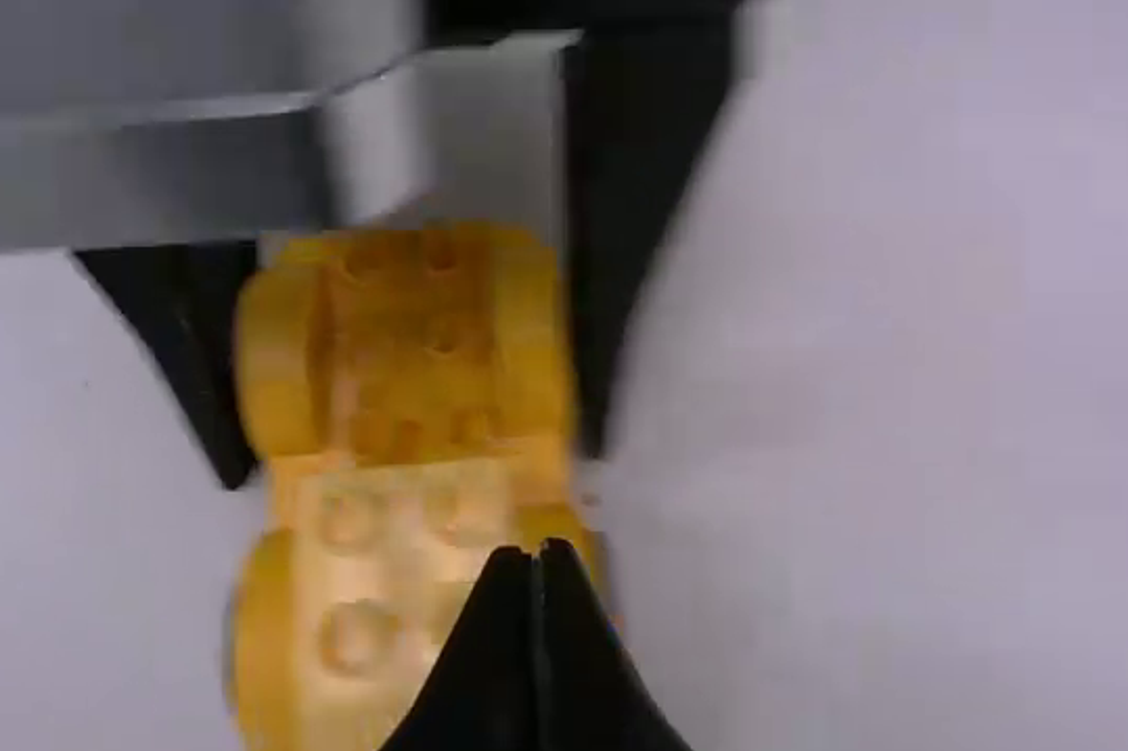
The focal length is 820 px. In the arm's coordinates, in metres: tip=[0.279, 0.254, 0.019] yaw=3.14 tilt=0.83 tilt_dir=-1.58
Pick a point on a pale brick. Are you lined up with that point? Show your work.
Pale brick: at (367, 618)
Going straight down, the gripper lands at: (531, 590)
Error right in the image ≈ -0.024 m
Error up in the image ≈ -0.002 m
Image right, in the arm's axes = (cos(yaw), sin(yaw)) = (cos(3.14), sin(3.14)) = (-1.000, 0.002)
Image up, in the arm's axes = (-sin(yaw), cos(yaw)) = (-0.002, -1.000)
Move = error right · image right + error up · image up = -0.024 · (-1.000, 0.002) + (-0.002) · (-0.002, -1.000) = (0.024, 0.002) m
Goal = tip + move = (0.279, 0.254) + (0.024, 0.002) = (0.303, 0.256) m
Length of the move = √(0.024² + 0.002²) = 0.024 m
Lined up (within 0.02 m)? 0.024 ≥ 0.02, so no
